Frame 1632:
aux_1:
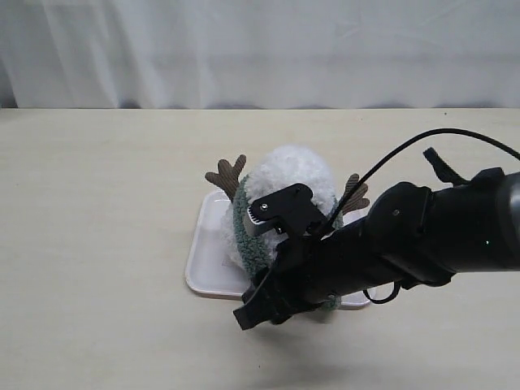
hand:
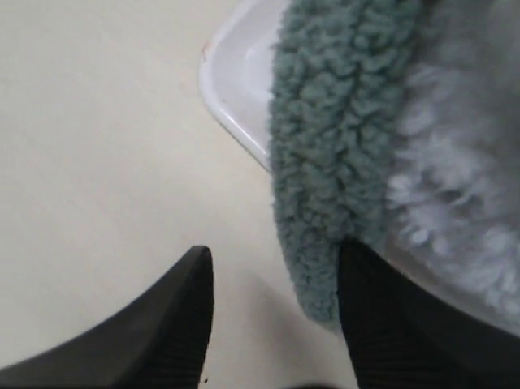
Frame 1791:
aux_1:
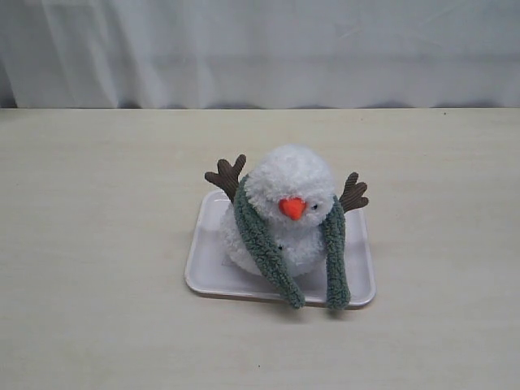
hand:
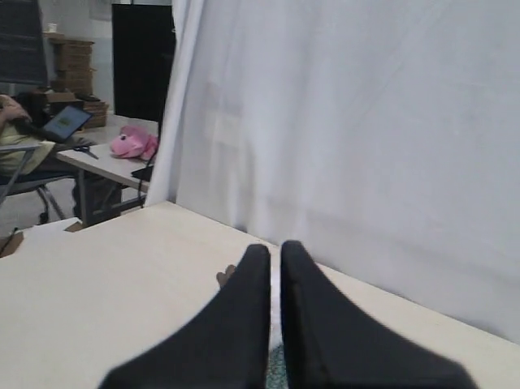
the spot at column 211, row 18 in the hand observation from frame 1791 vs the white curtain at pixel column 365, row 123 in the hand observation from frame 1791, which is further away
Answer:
spot at column 211, row 18 in the hand observation from frame 1791
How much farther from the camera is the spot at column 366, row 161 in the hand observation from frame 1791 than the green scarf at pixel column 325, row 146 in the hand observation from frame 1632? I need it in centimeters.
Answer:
73.0
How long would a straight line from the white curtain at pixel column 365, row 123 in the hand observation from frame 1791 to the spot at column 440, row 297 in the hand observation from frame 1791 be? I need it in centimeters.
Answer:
38.4
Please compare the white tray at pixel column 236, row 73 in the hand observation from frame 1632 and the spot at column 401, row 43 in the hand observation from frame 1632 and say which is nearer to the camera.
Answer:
spot at column 401, row 43 in the hand observation from frame 1632
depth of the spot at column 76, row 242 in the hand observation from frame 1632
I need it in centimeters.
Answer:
20.4
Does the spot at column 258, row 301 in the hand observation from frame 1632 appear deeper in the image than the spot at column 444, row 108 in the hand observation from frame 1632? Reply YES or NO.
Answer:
YES
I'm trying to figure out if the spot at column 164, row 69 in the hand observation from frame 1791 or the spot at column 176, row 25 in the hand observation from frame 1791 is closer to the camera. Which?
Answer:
spot at column 176, row 25 in the hand observation from frame 1791
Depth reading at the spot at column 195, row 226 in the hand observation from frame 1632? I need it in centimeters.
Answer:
19.1
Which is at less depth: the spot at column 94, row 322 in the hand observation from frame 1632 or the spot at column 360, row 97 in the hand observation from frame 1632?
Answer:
spot at column 360, row 97 in the hand observation from frame 1632
